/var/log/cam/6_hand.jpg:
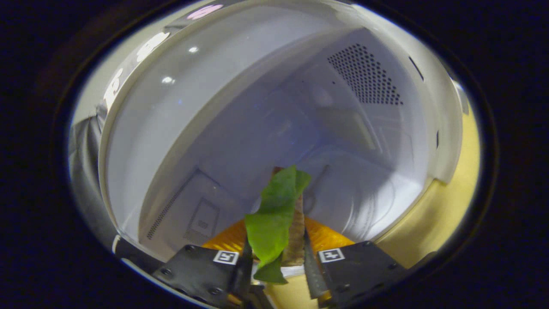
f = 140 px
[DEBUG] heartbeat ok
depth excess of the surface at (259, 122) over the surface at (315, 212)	9.4 cm
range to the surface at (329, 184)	19.6 cm
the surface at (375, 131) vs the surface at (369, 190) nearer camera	The surface at (375, 131)
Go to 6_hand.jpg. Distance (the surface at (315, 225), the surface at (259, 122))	23.1 cm
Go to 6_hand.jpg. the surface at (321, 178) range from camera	21.7 cm
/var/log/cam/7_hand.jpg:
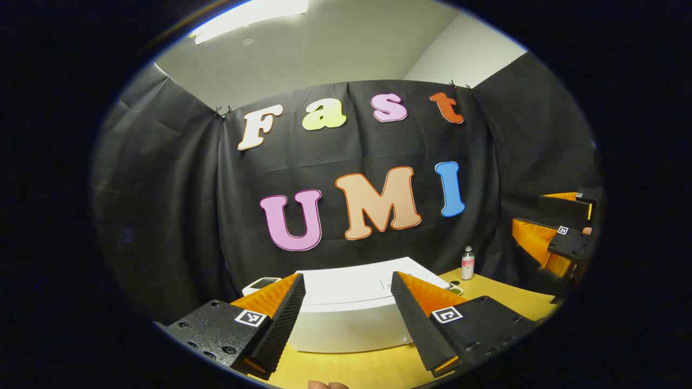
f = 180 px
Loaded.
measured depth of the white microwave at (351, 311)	26.6 cm
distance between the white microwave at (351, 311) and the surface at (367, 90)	108.7 cm
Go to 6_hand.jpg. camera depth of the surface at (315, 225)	10.9 cm
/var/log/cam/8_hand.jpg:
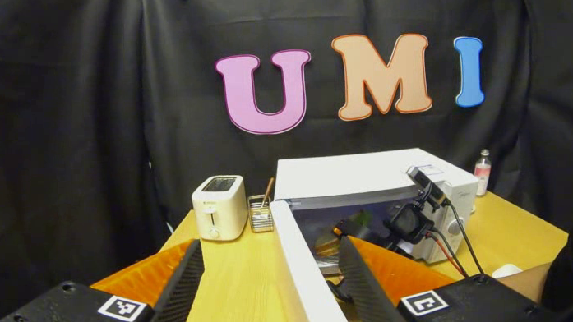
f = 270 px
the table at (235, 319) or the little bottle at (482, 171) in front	The table
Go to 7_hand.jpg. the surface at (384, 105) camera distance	78.3 cm
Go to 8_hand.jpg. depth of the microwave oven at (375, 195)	43.4 cm
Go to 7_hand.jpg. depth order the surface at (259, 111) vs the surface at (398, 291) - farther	The surface at (259, 111)
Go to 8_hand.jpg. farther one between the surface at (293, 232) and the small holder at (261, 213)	The small holder at (261, 213)
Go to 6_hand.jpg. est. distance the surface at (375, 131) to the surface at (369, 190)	8.5 cm
